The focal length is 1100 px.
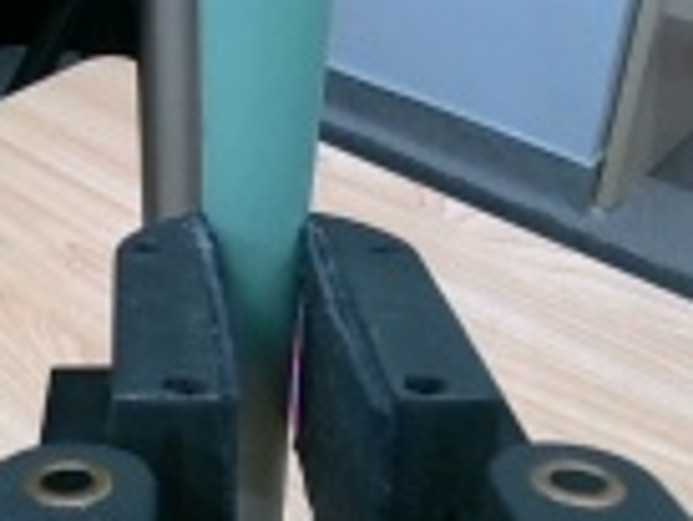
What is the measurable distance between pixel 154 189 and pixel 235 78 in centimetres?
10.8

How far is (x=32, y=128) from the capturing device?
69.5 centimetres

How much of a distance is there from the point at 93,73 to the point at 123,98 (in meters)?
0.045

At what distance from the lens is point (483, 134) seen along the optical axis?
1.832m

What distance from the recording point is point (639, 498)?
7.2 centimetres

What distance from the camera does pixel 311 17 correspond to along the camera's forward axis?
8.8 cm

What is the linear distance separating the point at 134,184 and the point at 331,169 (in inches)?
4.82

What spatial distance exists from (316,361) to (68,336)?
0.466 meters

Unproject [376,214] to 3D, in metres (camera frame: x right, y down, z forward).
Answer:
(0.015, -0.027, 0.650)

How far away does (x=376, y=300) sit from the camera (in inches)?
3.58

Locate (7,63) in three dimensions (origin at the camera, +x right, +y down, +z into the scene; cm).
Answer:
(-60.0, -35.0, 187.2)

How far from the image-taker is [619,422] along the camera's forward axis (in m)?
0.528

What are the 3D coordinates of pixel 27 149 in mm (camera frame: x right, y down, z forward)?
(-203, -71, 677)

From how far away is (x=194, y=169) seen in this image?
18.9cm

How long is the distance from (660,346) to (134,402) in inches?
20.81

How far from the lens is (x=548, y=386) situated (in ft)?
1.781

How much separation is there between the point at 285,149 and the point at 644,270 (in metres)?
1.611

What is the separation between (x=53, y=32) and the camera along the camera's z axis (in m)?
1.695
